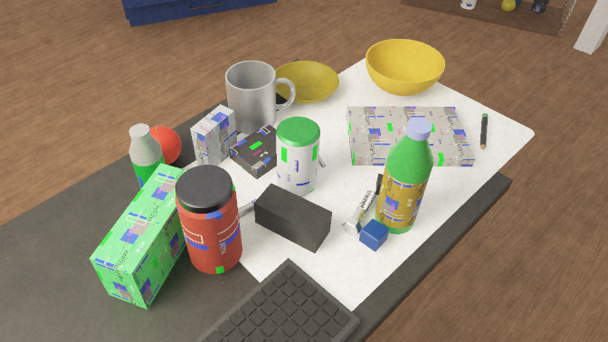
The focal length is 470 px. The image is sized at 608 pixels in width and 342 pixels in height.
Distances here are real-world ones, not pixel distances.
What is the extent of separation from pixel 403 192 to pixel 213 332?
31.2 cm

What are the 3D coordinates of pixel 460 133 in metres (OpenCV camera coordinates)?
(0.276, -0.067, 0.853)

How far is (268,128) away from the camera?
32.90 inches

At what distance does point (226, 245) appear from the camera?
0.618 meters

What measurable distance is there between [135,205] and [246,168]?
8.69 inches

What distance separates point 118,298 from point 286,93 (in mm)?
504

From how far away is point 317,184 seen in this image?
0.784 m

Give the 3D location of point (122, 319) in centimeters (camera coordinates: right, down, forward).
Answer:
(-24.2, 19.8, 61.1)

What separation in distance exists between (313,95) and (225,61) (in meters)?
1.248

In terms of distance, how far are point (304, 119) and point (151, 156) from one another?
0.238 meters

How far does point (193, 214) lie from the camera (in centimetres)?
56.2

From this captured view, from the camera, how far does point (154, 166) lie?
0.703m

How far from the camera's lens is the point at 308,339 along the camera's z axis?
58.9cm

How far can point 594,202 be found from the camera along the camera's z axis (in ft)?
5.191

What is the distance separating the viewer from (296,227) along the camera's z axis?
0.672m

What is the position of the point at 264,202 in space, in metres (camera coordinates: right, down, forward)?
(-0.059, 0.046, 0.692)

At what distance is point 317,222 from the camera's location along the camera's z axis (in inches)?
26.42
